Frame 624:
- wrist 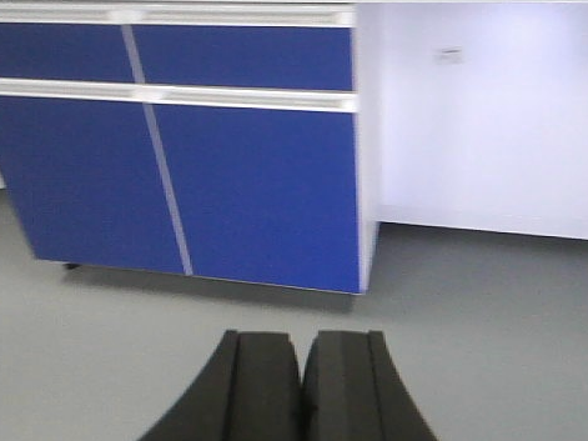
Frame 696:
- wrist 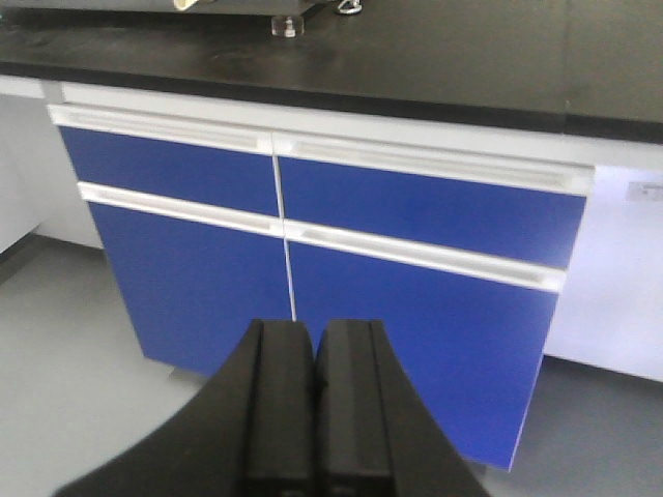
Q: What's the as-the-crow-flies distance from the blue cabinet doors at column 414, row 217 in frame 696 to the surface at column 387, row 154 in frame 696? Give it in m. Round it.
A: 0.1 m
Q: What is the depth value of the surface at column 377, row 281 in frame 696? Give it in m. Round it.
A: 0.8 m
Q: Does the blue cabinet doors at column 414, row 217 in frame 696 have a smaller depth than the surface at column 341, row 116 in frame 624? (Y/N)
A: Y
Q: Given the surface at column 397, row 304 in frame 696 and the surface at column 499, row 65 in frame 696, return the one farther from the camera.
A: the surface at column 397, row 304 in frame 696
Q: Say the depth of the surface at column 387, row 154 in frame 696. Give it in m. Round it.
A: 0.6 m
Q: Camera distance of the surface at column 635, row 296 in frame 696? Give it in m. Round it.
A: 1.0 m
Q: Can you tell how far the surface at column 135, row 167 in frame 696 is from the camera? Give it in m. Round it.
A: 0.8 m
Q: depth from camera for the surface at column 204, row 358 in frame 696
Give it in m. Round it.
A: 1.1 m
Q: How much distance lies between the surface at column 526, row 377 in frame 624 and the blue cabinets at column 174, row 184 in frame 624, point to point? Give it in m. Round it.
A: 0.8 m
